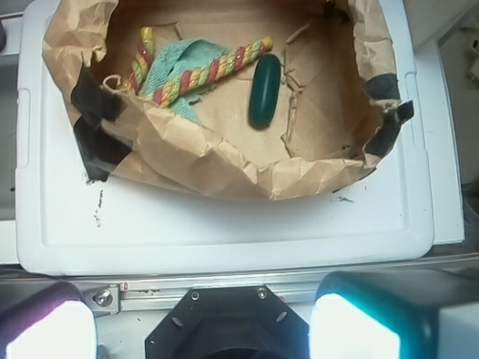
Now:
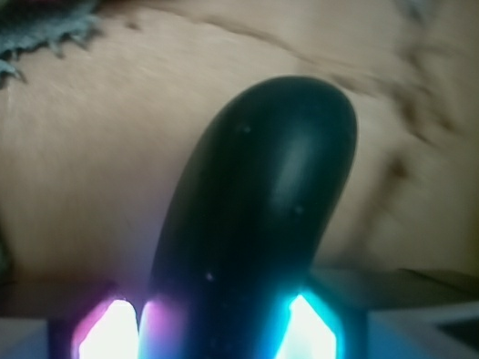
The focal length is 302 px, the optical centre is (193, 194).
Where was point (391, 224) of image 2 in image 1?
[298, 113]
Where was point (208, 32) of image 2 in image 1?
[240, 80]
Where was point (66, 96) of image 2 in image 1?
[212, 100]
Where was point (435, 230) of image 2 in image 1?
[313, 112]
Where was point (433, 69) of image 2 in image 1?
[297, 74]
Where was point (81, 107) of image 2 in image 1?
[216, 102]
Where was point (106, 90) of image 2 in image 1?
[220, 98]
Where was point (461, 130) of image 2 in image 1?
[310, 86]
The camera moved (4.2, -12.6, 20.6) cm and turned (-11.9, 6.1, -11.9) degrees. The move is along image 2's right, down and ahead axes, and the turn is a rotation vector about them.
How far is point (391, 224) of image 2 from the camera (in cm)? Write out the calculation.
In image 1: (298, 113)
Lens distortion: too large to triangulate
Depth by eye ≈ 7.6 cm
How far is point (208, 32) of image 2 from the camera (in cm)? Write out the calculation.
In image 1: (240, 80)
Lens distortion: small
Without the rotation = (240, 80) rotated by (11.9, -6.1, 11.9) degrees = (242, 15)
Parallax in x = 242 - 208 = 34 px
Pixels from centre = 242 - 193 = 49 px
Depth = (focal length · move right - pixels from centre · move ahead) / parallax = (302 · 4.2 - 49 · 20.6) / 34 = (1268.4 - 1009.4) / 34 = 259 / 34 = 7.6 cm
